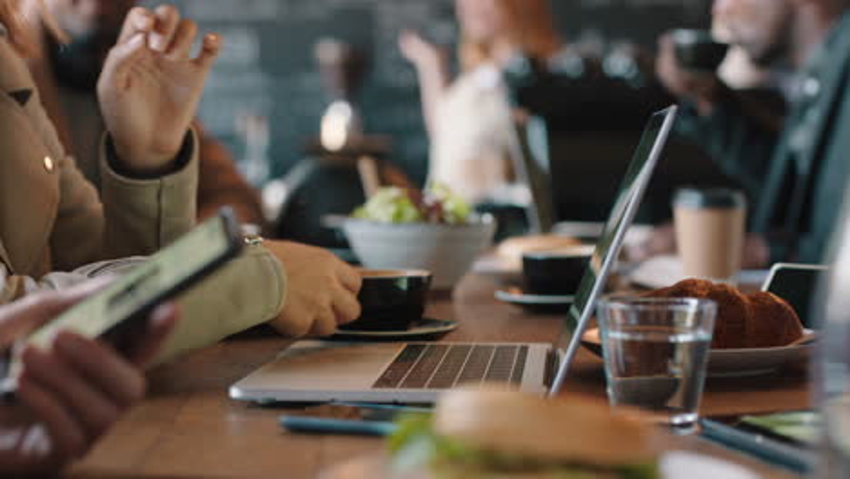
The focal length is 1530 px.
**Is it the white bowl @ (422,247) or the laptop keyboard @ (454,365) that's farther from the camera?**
the white bowl

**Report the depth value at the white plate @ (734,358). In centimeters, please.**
117 cm

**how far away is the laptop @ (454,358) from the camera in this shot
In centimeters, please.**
125 cm

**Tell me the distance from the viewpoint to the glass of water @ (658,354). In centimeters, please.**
107 cm

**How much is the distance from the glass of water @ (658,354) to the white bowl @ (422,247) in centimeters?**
76 cm

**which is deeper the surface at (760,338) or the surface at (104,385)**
the surface at (760,338)

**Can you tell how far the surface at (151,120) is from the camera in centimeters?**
153 cm

